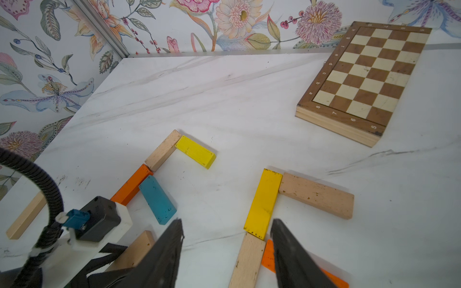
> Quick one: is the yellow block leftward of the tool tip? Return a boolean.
false
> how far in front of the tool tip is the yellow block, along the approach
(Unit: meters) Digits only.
0.111
